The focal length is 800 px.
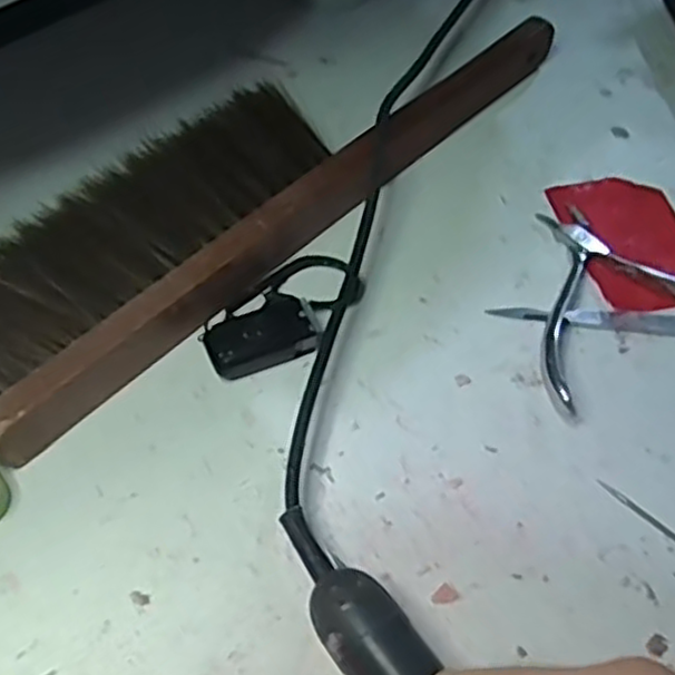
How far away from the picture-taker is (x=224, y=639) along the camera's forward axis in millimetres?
273

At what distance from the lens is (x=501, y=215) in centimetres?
40.1

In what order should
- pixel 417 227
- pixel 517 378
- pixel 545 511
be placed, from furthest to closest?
pixel 417 227
pixel 517 378
pixel 545 511

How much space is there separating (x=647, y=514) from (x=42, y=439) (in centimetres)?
23.4

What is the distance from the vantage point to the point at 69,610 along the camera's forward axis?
0.275m

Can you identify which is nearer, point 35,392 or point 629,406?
point 35,392

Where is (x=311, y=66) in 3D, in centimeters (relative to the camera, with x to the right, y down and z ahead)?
(-1.5, -15.3, 45.6)

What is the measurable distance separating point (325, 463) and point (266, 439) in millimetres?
26

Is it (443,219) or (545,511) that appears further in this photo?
(443,219)

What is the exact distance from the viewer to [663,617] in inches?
11.35

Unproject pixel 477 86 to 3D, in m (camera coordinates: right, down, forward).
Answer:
(0.074, -0.133, 0.428)

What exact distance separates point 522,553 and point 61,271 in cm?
21.7

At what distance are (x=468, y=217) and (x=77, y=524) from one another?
23.5 cm

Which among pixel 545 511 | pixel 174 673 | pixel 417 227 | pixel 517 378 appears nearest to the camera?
pixel 174 673

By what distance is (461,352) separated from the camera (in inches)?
13.73

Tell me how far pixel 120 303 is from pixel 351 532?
5.08 inches

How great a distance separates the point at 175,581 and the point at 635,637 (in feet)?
0.546

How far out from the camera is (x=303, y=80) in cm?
44.9

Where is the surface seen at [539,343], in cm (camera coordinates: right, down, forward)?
(8.8, 0.3, 35.0)

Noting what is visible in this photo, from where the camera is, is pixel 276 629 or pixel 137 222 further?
pixel 137 222

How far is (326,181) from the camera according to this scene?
36.5 centimetres

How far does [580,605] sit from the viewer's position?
0.947 ft

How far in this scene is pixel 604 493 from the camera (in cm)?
31.4
